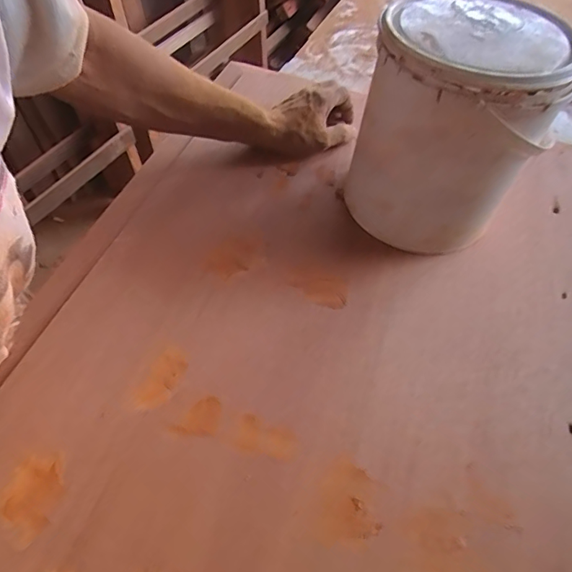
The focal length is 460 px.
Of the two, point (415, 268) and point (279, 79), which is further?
point (279, 79)

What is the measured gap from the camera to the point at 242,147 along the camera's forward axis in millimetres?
590

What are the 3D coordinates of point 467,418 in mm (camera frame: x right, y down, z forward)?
(159, 117, 407)

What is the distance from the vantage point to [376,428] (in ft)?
1.283

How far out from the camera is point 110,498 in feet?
1.118

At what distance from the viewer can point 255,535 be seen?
335mm

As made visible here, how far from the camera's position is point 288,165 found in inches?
22.95

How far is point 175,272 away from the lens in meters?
0.473

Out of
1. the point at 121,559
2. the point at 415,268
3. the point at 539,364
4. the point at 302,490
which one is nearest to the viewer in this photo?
the point at 121,559

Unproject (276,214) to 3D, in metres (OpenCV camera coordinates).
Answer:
(-0.012, -0.085, 0.543)

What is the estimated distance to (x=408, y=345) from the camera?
1.461 feet

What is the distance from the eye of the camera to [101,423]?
0.376 m

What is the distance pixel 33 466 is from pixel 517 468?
1.281ft

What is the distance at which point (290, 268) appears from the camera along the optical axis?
495mm

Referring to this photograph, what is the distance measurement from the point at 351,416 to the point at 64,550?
0.791ft

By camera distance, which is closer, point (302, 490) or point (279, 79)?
point (302, 490)

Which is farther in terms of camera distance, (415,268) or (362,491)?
(415,268)

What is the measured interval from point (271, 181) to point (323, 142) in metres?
0.082

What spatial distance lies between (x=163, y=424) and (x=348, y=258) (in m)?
0.263

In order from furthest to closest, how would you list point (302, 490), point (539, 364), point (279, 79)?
point (279, 79)
point (539, 364)
point (302, 490)

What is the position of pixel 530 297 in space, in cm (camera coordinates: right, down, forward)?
(25.8, 1.3, 49.7)

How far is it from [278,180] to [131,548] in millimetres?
421

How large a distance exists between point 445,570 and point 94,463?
277 mm
